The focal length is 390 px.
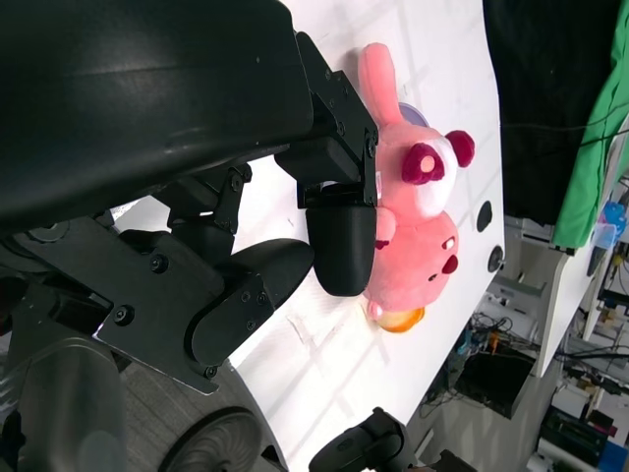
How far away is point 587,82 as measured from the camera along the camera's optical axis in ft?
2.443

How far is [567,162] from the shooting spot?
33.97 inches

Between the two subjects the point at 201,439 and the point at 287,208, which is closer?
the point at 287,208

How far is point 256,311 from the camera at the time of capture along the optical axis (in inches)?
4.23

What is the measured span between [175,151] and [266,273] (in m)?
0.057

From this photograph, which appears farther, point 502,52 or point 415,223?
point 502,52

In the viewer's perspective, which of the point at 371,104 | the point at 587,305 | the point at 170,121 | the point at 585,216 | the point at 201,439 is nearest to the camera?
the point at 170,121

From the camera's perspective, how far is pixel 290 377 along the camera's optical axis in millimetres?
409

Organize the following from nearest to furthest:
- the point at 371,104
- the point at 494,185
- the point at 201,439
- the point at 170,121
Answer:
the point at 170,121
the point at 371,104
the point at 494,185
the point at 201,439

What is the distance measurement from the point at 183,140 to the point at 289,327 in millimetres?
341

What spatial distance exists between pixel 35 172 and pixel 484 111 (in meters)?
0.626

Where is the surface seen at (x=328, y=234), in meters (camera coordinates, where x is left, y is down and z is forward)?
(-0.003, -0.001, 0.139)

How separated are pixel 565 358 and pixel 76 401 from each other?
2805 mm

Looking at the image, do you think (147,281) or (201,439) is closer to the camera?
(147,281)

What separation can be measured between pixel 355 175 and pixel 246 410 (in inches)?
56.86

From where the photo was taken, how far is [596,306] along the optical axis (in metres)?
2.683

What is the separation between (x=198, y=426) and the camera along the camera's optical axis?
1.253 meters

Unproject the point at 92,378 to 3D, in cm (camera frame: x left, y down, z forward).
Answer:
(23.9, 15.0, 40.7)

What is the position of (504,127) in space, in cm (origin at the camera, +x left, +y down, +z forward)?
(-42.9, -25.2, 89.9)

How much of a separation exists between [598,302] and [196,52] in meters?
3.294

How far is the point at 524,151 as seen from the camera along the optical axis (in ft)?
2.977

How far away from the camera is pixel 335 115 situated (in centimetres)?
11.7

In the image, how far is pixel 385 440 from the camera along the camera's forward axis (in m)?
0.245
